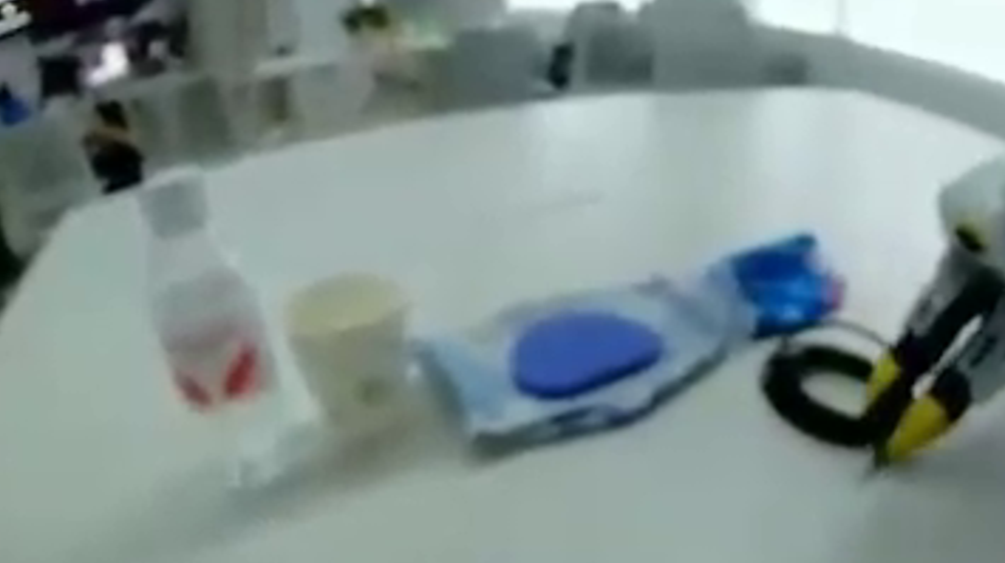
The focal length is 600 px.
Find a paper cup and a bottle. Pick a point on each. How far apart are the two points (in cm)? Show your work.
Paper cup: at (346, 321), depth ≈ 31.5 cm
Bottle: at (210, 321), depth ≈ 26.5 cm
Difference in the image plane ≈ 5.7 cm
Depth difference = 31.5 − 26.5 = 5.0 cm
Distance = √(difference in the image plane² + depth difference²) = √(5.7² + 5.0²) = 7.6 cm
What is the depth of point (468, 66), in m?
1.70
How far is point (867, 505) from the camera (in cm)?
27.9
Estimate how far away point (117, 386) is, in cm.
41.2
